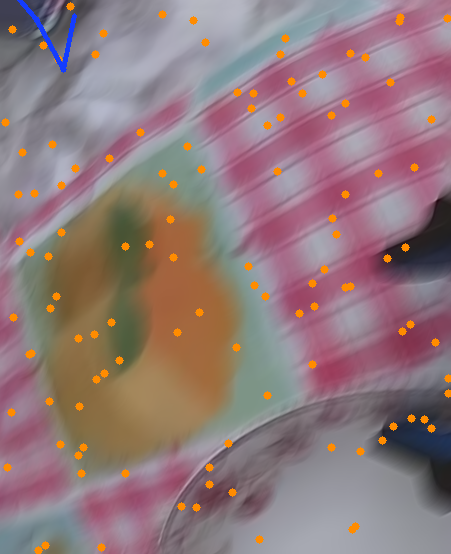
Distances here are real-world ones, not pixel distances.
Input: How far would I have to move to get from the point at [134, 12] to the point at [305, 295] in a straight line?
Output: About 17.3cm.
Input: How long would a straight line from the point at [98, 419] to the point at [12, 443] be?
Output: About 6.8cm.
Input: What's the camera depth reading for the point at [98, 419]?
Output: About 18.4cm.
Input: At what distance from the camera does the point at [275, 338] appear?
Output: About 15.3cm.
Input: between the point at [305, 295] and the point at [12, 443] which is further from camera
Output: The point at [12, 443].
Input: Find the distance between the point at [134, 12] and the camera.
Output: About 20.8cm.
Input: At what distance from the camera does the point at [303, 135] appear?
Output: About 15.5cm.
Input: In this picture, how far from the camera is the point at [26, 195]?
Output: About 22.3cm.
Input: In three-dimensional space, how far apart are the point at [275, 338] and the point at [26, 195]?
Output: About 15.5cm.
